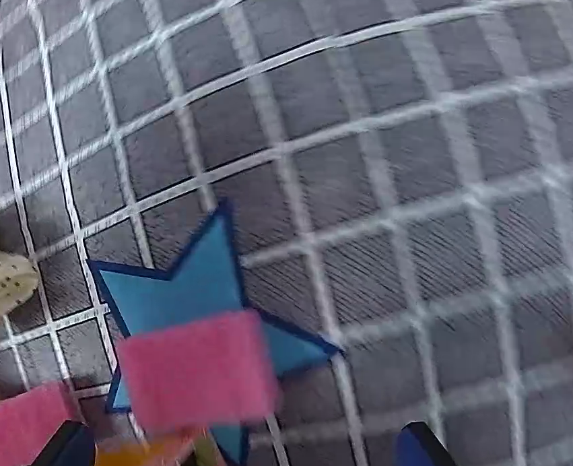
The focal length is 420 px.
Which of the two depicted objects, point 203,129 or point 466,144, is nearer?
point 466,144

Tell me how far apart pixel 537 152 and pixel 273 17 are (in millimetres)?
135

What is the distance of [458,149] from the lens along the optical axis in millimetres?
167

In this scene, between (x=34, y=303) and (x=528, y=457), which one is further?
(x=34, y=303)

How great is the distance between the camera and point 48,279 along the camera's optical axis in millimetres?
212

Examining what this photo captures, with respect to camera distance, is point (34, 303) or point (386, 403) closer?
point (386, 403)

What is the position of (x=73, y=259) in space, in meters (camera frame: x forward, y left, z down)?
(0.208, 0.117, 0.011)

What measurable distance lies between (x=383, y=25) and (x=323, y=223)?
0.322 feet

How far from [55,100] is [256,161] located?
5.24 inches

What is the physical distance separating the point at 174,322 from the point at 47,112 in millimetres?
149

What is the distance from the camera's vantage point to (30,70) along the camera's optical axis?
217 mm

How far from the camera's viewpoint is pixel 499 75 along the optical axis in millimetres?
161

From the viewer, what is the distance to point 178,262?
0.195 meters

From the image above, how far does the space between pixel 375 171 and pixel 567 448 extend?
165 millimetres

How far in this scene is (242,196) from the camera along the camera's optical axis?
188 millimetres

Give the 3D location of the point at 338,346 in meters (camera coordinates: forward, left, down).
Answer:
(0.179, -0.024, 0.050)

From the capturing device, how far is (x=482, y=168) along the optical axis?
16.5 centimetres

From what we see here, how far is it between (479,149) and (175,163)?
140 millimetres

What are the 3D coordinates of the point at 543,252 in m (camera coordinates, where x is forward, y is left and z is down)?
(0.158, -0.114, 0.003)

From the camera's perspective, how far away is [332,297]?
18.0 cm

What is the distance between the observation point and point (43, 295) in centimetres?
21.3
